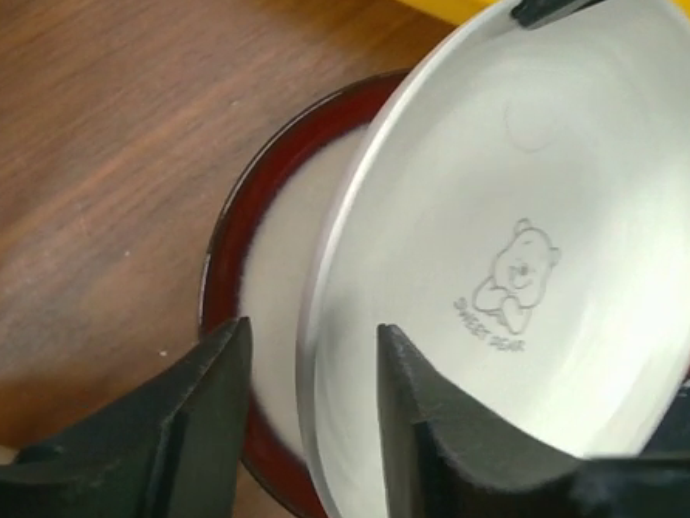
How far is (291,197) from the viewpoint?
244 mm

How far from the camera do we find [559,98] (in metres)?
0.193

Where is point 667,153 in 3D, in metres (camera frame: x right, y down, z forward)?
(0.120, -0.039, 0.221)

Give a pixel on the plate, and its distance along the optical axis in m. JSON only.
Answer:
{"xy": [537, 251], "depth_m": 0.213}

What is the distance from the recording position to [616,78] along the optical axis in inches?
7.76

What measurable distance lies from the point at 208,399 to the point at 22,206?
201mm

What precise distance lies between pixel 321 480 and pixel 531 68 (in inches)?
5.24

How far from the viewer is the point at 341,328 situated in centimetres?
16.8

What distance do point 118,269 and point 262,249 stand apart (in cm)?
7.0

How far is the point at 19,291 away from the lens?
25.8 cm

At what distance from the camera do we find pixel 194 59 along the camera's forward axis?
10.55 inches

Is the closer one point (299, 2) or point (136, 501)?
point (136, 501)

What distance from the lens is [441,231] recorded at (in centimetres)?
18.7

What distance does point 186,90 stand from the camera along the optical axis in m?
0.268

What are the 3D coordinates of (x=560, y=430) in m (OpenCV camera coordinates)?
(0.081, 0.064, 0.228)

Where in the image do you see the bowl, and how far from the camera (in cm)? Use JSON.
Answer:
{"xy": [228, 266], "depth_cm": 23.4}

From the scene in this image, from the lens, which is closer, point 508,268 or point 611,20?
point 611,20

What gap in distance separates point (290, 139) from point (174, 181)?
65 mm

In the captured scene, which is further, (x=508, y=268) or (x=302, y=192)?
(x=302, y=192)
